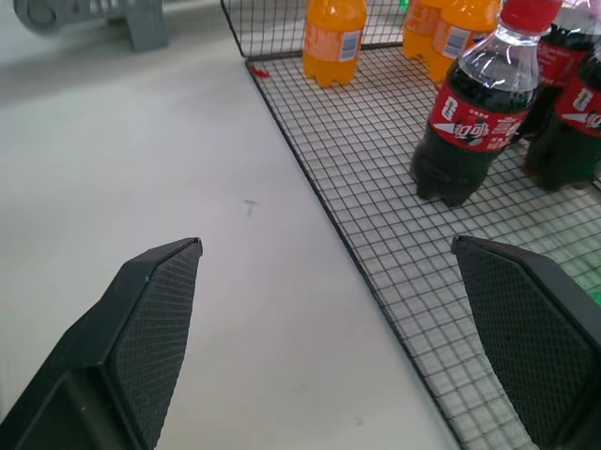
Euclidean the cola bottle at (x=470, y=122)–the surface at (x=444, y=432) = 20 cm
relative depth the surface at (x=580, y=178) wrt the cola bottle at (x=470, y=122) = 7 cm
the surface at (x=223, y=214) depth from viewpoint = 29 cm
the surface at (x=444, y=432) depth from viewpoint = 21 cm
